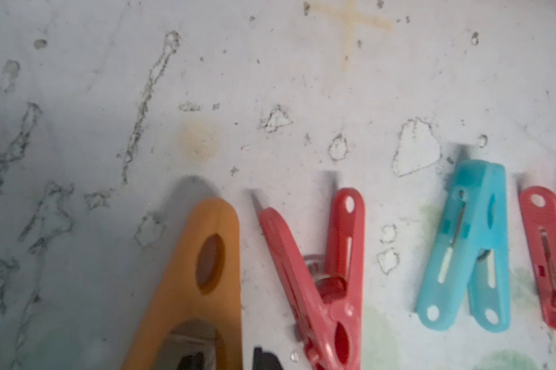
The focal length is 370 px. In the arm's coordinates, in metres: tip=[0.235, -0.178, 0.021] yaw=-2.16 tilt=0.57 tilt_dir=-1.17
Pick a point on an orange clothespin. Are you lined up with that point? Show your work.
Orange clothespin: pixel (186, 299)
Where the gripper would land: (228, 358)
Error right in the picture ~ -0.010 m
Error up in the picture ~ 0.015 m
Picture right, in the arm's axes = (cos(yaw), sin(yaw)) = (cos(-2.16), sin(-2.16)) = (-0.556, -0.831)
Picture up, in the arm's axes = (-sin(yaw), cos(yaw)) = (0.831, -0.556)
Move = error right * picture right + error up * picture up = -0.010 * (-0.556, -0.831) + 0.015 * (0.831, -0.556) = (0.018, 0.000) m
Goal = tip + move = (0.235, -0.178) + (0.018, 0.000) = (0.253, -0.178) m
Distance to move = sqrt(0.018**2 + 0.000**2) = 0.018 m
Lined up (within 0.02 m)? 0.018 < 0.02, so yes
